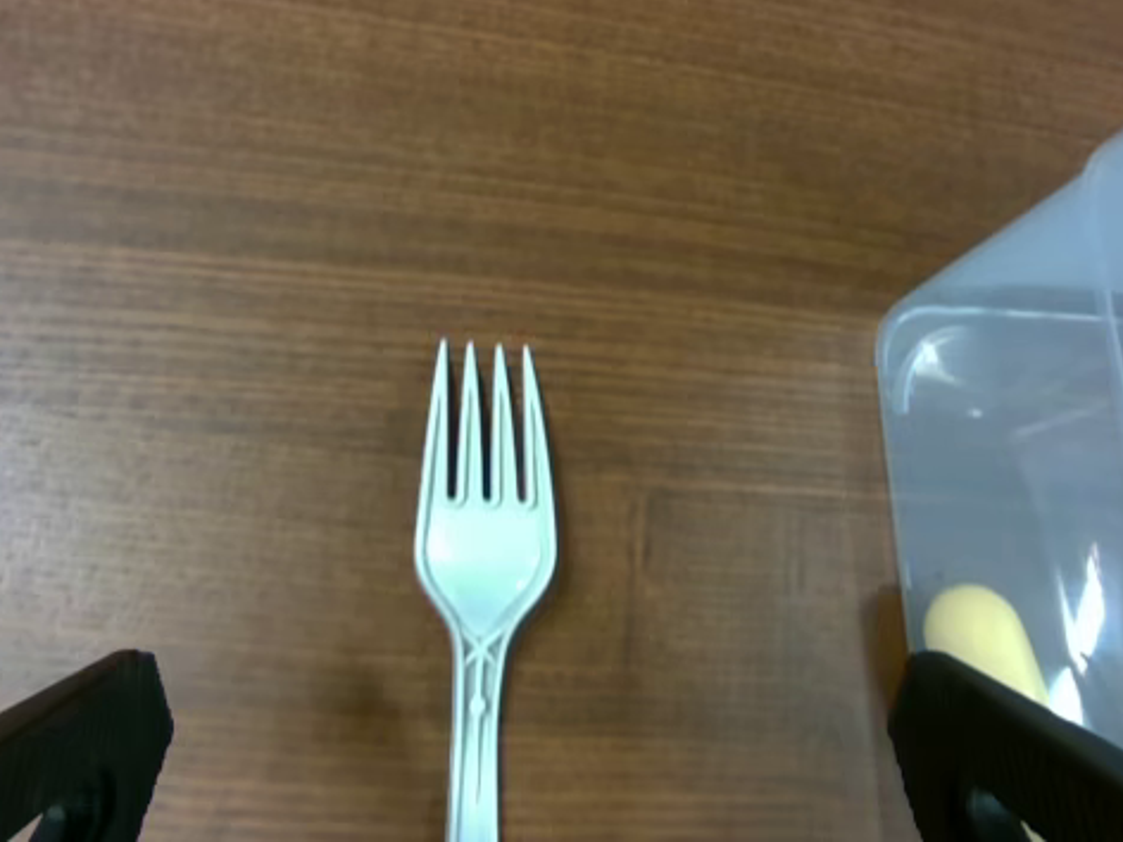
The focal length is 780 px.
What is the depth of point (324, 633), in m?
0.15
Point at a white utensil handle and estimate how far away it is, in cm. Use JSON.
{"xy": [479, 655], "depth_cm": 15.2}
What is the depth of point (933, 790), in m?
0.09
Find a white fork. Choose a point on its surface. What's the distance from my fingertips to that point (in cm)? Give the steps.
Where the fingertips would meet: at (529, 688), depth: about 9.5 cm
White fork: at (484, 541), depth: about 15.6 cm
Ahead = object depth - fingertip depth = 15.6 - 9.5 = 6.1 cm
Right of the fingertips: about -1.0 cm
Down from the fingertips: about -0.8 cm
Distance = sqrt(ahead^2 + right^2 + down^2) = sqrt(6.1^2 + (-1.0)^2 + (-0.8)^2) = 6.2 cm
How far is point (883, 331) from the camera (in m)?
0.19
